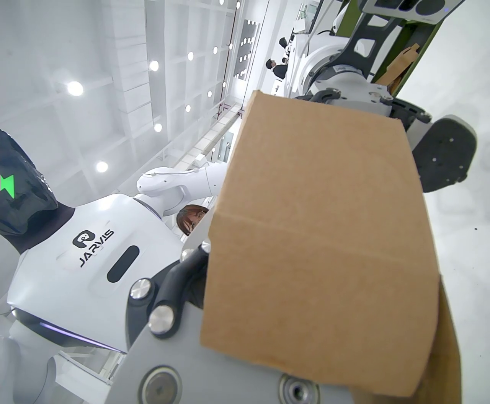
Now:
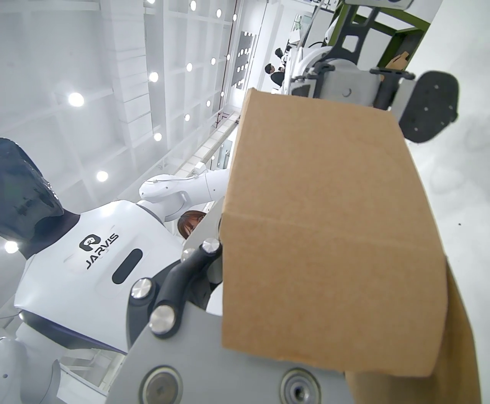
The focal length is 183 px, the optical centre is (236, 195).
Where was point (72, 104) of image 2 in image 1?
[71, 93]
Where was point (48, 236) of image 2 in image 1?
[41, 231]
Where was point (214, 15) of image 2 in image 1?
[217, 3]
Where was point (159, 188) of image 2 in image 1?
[157, 182]
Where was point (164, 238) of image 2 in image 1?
[161, 234]
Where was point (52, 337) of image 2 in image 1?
[46, 335]
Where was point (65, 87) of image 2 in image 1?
[64, 75]
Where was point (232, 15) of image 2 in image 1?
[235, 3]
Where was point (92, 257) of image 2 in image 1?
[85, 254]
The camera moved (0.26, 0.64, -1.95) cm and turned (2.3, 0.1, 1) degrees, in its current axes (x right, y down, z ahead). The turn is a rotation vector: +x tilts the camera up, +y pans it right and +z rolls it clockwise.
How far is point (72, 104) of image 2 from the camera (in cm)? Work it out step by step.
In image 1: (71, 93)
Lens distortion: too large to triangulate
Estimated depth ≈ 323.9 cm
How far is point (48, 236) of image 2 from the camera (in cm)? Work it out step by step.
In image 1: (41, 231)
Lens distortion: too large to triangulate
Estimated depth ≈ 36.2 cm
